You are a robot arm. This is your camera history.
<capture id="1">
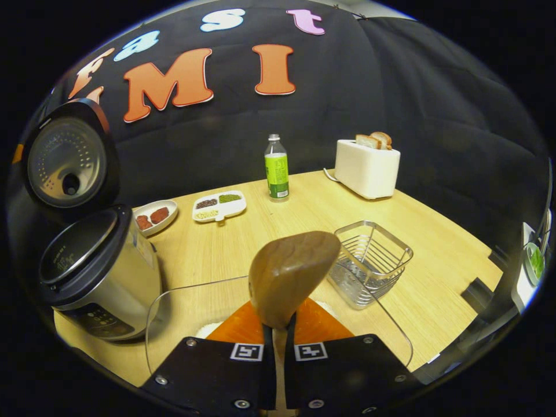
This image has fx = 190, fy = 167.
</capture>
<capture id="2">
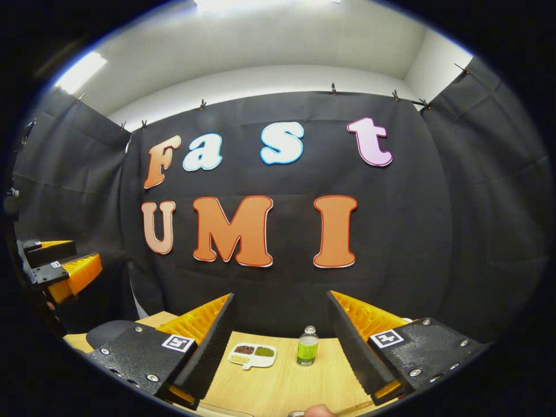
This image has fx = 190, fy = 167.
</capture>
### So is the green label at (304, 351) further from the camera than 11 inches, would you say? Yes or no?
yes

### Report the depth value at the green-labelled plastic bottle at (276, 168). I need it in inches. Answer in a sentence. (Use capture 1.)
The camera depth at the green-labelled plastic bottle at (276, 168) is 17.9 inches.

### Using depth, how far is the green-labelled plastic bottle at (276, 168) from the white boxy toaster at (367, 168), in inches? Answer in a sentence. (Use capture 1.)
The direct distance between the green-labelled plastic bottle at (276, 168) and the white boxy toaster at (367, 168) works out to 9.2 inches.

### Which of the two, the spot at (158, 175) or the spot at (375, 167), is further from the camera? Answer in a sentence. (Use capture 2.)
In terms of distance to the camera, between the spot at (158, 175) and the spot at (375, 167) the larger belongs to the spot at (158, 175).

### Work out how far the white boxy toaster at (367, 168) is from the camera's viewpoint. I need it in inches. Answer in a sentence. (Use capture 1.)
The camera sees the white boxy toaster at (367, 168) at a depth of 16.8 inches.

